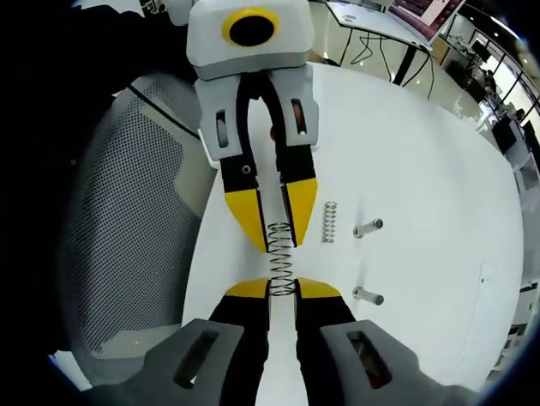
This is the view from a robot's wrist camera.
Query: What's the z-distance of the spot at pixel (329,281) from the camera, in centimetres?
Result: 20.3
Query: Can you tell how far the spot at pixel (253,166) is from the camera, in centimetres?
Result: 11.6
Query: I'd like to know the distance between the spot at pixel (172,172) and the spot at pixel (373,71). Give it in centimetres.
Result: 218.9
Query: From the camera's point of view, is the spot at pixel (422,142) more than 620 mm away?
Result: no
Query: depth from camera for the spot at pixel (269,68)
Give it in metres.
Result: 0.096
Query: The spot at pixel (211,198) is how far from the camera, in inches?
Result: 10.0
